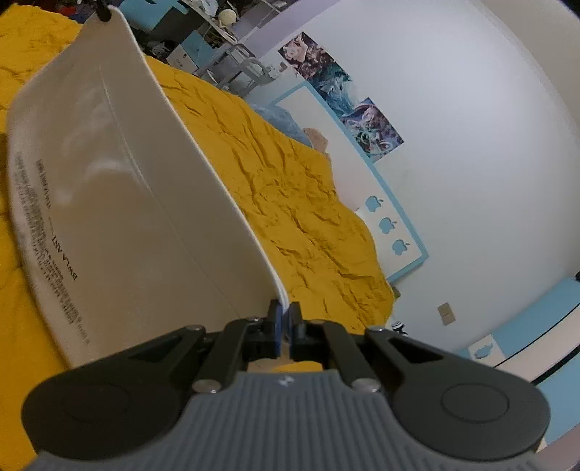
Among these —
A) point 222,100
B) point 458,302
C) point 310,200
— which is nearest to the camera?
point 222,100

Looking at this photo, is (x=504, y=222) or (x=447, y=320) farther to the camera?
(x=447, y=320)

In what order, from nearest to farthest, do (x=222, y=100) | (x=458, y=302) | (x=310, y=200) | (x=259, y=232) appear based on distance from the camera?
(x=259, y=232) → (x=222, y=100) → (x=310, y=200) → (x=458, y=302)

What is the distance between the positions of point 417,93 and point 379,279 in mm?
1325

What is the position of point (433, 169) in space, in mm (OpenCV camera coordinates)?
(976, -500, 1559)

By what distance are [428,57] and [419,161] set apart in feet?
2.803

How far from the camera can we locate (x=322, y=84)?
5.856 ft

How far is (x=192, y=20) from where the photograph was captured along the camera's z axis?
1664mm

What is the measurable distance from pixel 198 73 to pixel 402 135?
1550mm

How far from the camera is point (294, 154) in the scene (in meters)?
1.411

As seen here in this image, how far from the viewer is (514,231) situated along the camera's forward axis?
135.3 cm

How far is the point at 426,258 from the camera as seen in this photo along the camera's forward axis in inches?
63.08

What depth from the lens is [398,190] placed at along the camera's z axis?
1.666 metres

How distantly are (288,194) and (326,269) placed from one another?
0.411m

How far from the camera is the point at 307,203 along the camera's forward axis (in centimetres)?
132.5

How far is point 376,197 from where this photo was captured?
5.543 feet

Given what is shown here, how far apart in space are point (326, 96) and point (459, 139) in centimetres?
100.5

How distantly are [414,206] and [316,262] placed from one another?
3.145ft

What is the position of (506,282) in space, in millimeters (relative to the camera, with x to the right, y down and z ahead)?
(1532, 258, 1403)

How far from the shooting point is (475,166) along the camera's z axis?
143.1 cm

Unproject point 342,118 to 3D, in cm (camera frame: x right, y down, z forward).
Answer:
(40.7, -90.2, 176.1)

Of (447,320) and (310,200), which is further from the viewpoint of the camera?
(447,320)

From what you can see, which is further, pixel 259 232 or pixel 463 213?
pixel 463 213
